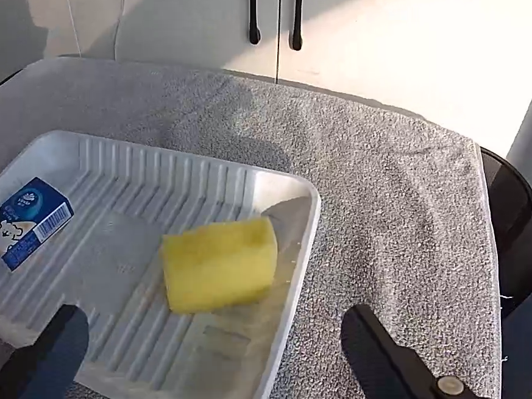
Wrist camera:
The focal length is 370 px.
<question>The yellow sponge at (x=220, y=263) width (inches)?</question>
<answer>2.5</answer>
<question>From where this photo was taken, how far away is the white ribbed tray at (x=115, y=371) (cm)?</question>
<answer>21.3</answer>
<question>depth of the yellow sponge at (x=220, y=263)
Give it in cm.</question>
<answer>20.3</answer>
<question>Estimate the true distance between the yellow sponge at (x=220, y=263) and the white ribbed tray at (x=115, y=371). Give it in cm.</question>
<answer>9.8</answer>
